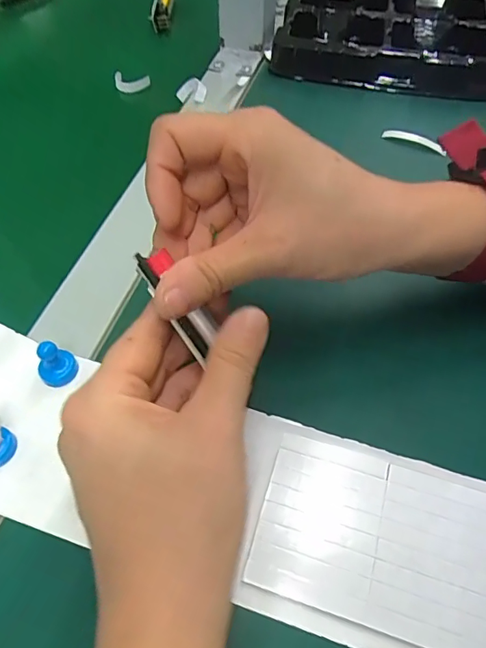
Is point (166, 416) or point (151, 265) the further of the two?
point (151, 265)

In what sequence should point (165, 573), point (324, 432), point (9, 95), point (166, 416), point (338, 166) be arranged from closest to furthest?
1. point (165, 573)
2. point (166, 416)
3. point (338, 166)
4. point (324, 432)
5. point (9, 95)

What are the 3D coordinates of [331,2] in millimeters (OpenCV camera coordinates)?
(88, -319, 475)

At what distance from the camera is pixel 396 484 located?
20.9 centimetres

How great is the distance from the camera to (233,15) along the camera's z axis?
40.4cm

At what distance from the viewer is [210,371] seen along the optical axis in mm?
175

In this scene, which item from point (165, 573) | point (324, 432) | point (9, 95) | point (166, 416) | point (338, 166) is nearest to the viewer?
point (165, 573)

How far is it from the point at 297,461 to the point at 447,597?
3.00 inches

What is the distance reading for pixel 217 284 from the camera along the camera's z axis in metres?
0.188

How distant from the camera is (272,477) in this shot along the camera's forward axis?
0.212m

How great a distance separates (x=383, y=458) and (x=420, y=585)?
52mm

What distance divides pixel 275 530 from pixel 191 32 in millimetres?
1352

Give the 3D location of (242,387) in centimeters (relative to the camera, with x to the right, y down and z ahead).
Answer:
(0.0, 2.3, 17.4)

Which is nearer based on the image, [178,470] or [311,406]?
[178,470]

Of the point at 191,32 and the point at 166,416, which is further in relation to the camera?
the point at 191,32

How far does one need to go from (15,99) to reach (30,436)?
4.155 feet

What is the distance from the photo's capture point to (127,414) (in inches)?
6.30

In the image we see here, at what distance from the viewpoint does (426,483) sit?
209mm

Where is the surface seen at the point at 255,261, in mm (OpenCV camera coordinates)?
(5, -25, 187)

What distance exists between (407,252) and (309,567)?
0.441 feet

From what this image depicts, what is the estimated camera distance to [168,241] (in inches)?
8.30

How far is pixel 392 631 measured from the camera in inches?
7.11
